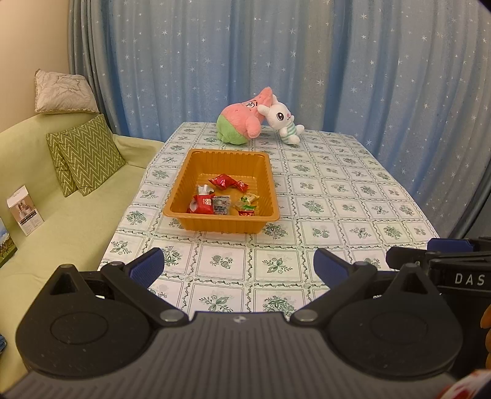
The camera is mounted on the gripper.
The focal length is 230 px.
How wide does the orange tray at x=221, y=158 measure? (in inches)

8.5 inches

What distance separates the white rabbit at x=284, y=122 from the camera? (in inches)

30.1 inches

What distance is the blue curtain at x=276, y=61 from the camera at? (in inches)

36.3 inches

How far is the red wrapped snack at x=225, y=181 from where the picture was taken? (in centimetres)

56.2 centimetres

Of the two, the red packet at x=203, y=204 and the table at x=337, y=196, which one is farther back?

the table

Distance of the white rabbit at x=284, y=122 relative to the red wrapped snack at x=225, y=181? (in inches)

13.8 inches

